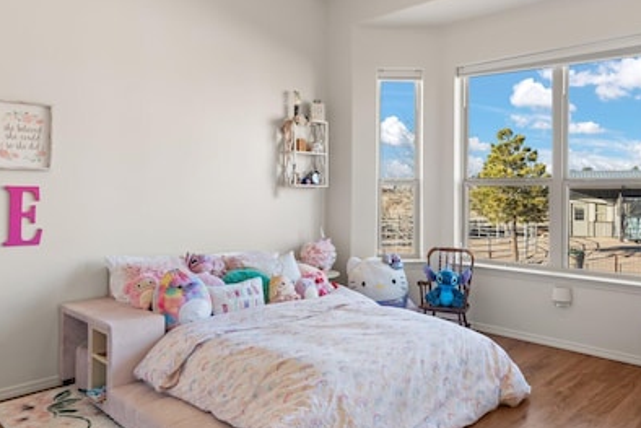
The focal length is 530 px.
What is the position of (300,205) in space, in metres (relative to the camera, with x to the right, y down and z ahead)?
(-0.18, -0.08, 4.74)

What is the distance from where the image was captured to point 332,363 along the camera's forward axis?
2.34 meters

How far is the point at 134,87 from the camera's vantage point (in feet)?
11.8

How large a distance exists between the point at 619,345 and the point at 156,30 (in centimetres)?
402

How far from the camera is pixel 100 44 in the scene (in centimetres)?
344

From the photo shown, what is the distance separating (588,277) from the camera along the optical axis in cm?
396

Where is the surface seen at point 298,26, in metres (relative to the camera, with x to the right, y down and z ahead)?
(-0.19, -1.68, 4.65)

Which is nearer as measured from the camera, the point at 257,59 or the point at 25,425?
the point at 25,425

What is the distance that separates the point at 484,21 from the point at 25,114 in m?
3.57

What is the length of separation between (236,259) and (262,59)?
1.72 m

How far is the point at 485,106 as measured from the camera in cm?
461

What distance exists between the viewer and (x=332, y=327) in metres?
2.92

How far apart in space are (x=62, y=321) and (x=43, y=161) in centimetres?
97

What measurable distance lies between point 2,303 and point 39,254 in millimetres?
325

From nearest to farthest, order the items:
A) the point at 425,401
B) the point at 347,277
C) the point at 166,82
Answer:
the point at 425,401 → the point at 166,82 → the point at 347,277

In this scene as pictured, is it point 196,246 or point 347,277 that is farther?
point 347,277

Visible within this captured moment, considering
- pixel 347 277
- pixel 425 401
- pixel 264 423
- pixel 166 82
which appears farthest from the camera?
pixel 347 277

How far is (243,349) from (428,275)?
2170mm

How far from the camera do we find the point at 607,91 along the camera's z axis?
3.92 metres

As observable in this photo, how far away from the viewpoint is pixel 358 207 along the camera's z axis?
4.75m

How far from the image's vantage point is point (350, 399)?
219 cm

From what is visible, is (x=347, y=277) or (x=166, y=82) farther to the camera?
(x=347, y=277)

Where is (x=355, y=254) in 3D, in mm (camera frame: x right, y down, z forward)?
(321, 360, 4734)
